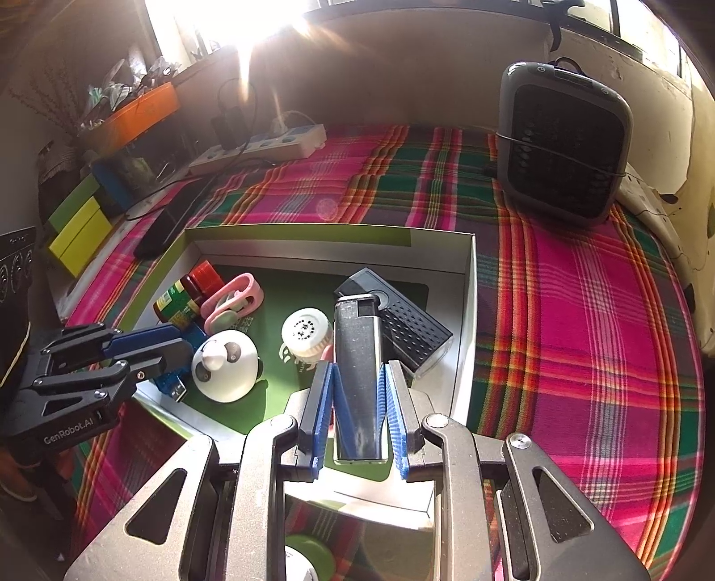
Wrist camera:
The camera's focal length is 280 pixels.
<question>Find the distance between the dark grille near 563,143 and the camera.
(a) 27.0 centimeters
(b) 13.7 centimeters</question>
<answer>(b) 13.7 centimeters</answer>
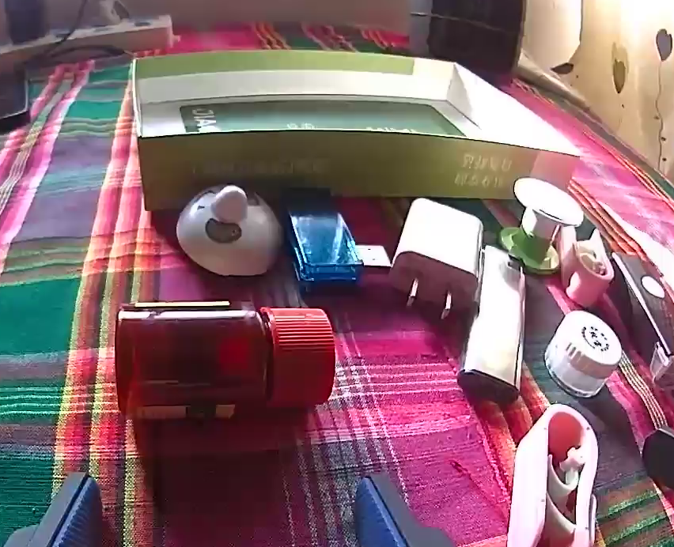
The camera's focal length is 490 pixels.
<question>Find the distance between the red-capped brown jar near 221,361 and the camera.
(a) 24.8 centimeters
(b) 36.8 centimeters
(c) 16.7 centimeters
(d) 11.3 centimeters</question>
<answer>(d) 11.3 centimeters</answer>
